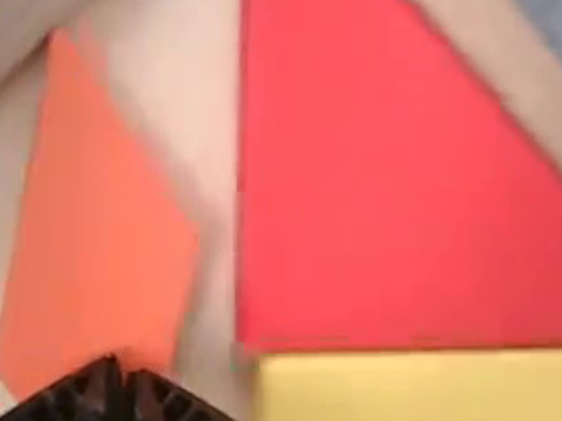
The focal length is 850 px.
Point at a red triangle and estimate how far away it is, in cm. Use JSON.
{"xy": [408, 222], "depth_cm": 12.0}
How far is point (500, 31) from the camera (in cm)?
11.6
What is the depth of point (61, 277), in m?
0.12
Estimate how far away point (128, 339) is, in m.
0.12
